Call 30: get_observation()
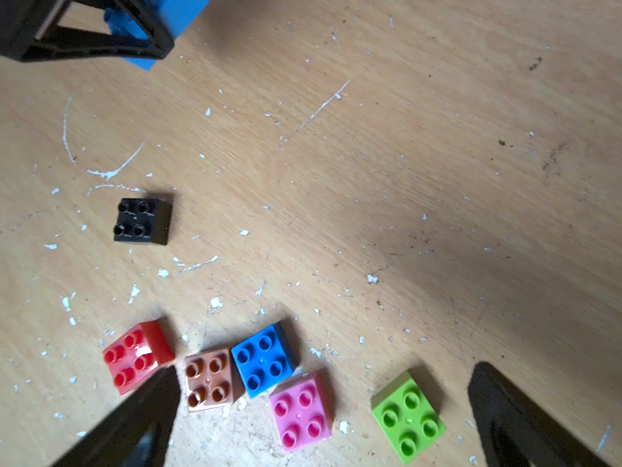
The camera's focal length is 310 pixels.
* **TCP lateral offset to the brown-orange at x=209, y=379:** left 2.8 in
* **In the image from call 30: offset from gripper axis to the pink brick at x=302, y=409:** left 0.4 in; down 3.9 in
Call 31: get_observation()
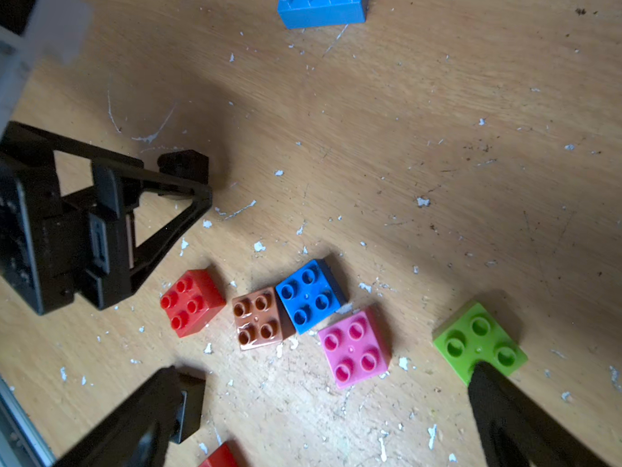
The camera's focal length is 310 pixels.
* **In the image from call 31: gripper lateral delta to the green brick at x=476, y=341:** right 3.1 in
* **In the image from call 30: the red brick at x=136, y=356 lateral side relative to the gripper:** left
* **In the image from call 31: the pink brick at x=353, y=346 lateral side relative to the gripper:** right
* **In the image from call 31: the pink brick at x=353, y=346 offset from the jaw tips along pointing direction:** 2.3 in
